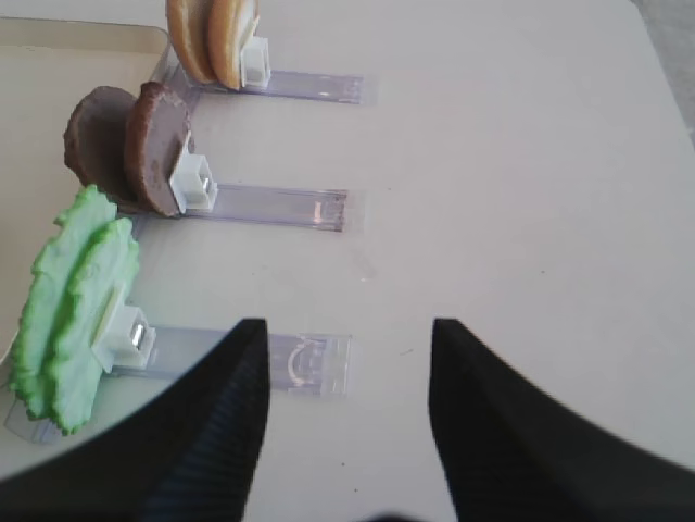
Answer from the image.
[request] Estimate depth: the spot at [610, 148]. Measure in cm. Number only.
[reply] 45.8
[request] Is the spot at [532, 367] more distant from the camera than 66 centimeters? Answer yes or no.
[reply] No.
[request] How far are the spot at [345, 303] and the spot at [49, 165] from each other (cm)? Number only.
[reply] 27.2
[request] Verify: the spot at [203, 454] has smaller depth from the camera than the spot at [49, 165]. Answer yes or no.
[reply] Yes.
[request] I'm trying to tell which is farther from the camera, the spot at [610, 449] or the spot at [345, 303].
[reply] spot at [345, 303]
[request] Based on this photo, what's the distance between the spot at [610, 449] and the spot at [610, 148] (cm)? Number only.
[reply] 44.6
